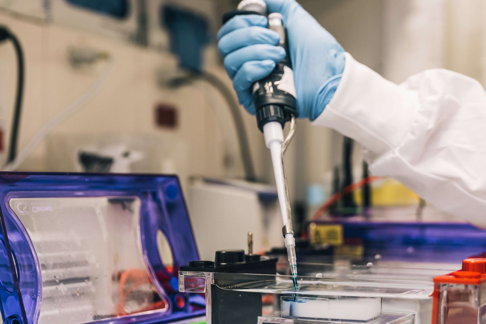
Comparing the spot at (x=30, y=243) with the spot at (x=26, y=14), the nearer to the camera is the spot at (x=30, y=243).
The estimated distance from the purple transparent lid at pixel (x=84, y=251) to the spot at (x=26, y=14) is 58.0 centimeters.
The blue nitrile glove at pixel (x=264, y=54) is at a depth of 68.5 centimeters.
